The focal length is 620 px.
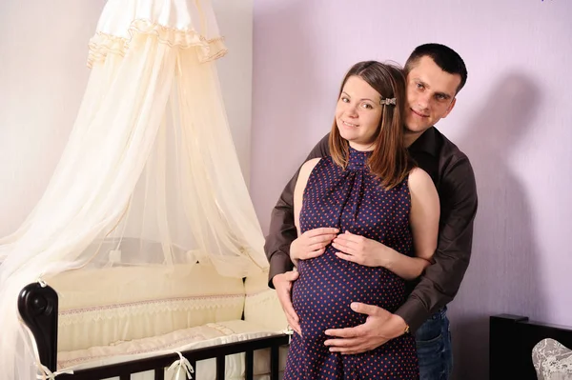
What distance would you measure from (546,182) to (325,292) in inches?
37.9

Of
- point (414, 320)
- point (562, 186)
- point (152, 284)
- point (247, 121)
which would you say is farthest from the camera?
point (247, 121)

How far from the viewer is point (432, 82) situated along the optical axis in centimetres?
177

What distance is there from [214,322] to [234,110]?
3.99 feet

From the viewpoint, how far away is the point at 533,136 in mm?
2082

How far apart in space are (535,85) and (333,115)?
1.00 metres

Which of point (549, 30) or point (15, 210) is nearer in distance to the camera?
point (549, 30)

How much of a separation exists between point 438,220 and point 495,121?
0.74m

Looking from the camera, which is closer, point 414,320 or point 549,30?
point 414,320

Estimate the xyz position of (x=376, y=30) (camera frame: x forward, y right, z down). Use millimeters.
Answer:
(2654, 387, -685)

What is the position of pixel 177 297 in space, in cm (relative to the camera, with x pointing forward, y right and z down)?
(276, -48, 48)

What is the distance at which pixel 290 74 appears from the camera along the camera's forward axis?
3236 millimetres

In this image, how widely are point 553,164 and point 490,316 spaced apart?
21.7 inches

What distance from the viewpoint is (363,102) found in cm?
161

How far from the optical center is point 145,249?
2.64m

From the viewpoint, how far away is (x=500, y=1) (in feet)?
7.21

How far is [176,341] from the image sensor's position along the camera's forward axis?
2.55 m

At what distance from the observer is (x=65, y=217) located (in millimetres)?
2096

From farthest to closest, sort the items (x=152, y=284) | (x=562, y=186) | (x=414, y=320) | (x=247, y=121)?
(x=247, y=121) > (x=152, y=284) > (x=562, y=186) > (x=414, y=320)

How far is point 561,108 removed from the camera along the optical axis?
1998 millimetres

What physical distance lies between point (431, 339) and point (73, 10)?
2246 mm

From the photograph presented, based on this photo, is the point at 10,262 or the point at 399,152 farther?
the point at 10,262

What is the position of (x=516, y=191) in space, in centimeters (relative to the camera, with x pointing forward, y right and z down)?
(213, 80, 1)
